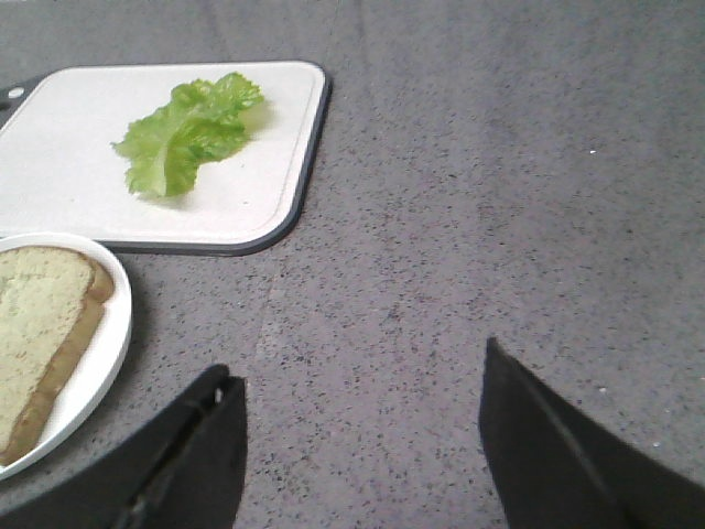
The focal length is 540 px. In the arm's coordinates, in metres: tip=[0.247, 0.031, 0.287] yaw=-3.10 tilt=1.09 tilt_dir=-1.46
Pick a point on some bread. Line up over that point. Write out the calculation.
Bread: at (55, 291)
Where the gripper would land: below the image
Gap right in the image ≈ -0.215 m
Gap up in the image ≈ 0.161 m
Image right, in the arm's axes = (cos(yaw), sin(yaw)) = (cos(-3.10), sin(-3.10)) = (-0.999, -0.042)
Image up, in the arm's axes = (-sin(yaw), cos(yaw)) = (0.042, -0.999)
Move = gap right × image right + gap up × image up = -0.215 × (-0.999, -0.042) + 0.161 × (0.042, -0.999) = (0.222, -0.152) m
Goal = tip + move = (0.247, 0.031) + (0.222, -0.152) = (0.469, -0.121) m
Distance to move = √(0.222² + (-0.152)²) = 0.269 m
Lined up already (within 0.02 m)? 0.269 ≥ 0.02, so no
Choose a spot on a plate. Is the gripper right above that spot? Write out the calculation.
Plate: at (94, 375)
Where the gripper would land: below the image
Gap right in the image ≈ -0.182 m
Gap up in the image ≈ 0.109 m
Image right, in the arm's axes = (cos(yaw), sin(yaw)) = (cos(-3.10), sin(-3.10)) = (-0.999, -0.042)
Image up, in the arm's axes = (-sin(yaw), cos(yaw)) = (0.042, -0.999)
Move = gap right × image right + gap up × image up = -0.182 × (-0.999, -0.042) + 0.109 × (0.042, -0.999) = (0.186, -0.101) m
Goal = tip + move = (0.247, 0.031) + (0.186, -0.101) = (0.433, -0.070) m
Distance to move = √(0.186² + (-0.101)²) = 0.212 m
Lined up (within 0.02 m)? 0.212 ≥ 0.02, so no
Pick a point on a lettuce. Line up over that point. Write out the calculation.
Lettuce: at (196, 129)
Where the gripper would land: below the image
Gap right in the image ≈ -0.152 m
Gap up in the image ≈ 0.322 m
Image right, in the arm's axes = (cos(yaw), sin(yaw)) = (cos(-3.10), sin(-3.10)) = (-0.999, -0.042)
Image up, in the arm's axes = (-sin(yaw), cos(yaw)) = (0.042, -0.999)
Move = gap right × image right + gap up × image up = -0.152 × (-0.999, -0.042) + 0.322 × (0.042, -0.999) = (0.165, -0.315) m
Goal = tip + move = (0.247, 0.031) + (0.165, -0.315) = (0.412, -0.284) m
Distance to move = √(0.165² + (-0.315)²) = 0.356 m
Lined up already (within 0.02 m)? 0.356 ≥ 0.02, so no
